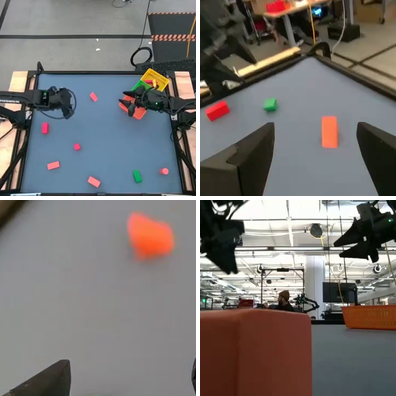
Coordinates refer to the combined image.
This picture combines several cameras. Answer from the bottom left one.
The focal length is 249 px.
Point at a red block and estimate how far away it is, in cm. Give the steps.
Position in the image: (151, 236)
Edge pixels: (151, 218), (151, 258)
Size in the image = 258 - 218 = 40 px
True size ~ 4.2 cm
Depth = focal length * true size / size in the image = 249 * 4.2 / 40 = 26.1 cm
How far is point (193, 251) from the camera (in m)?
0.264
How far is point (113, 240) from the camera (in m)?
0.283
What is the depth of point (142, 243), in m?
0.261
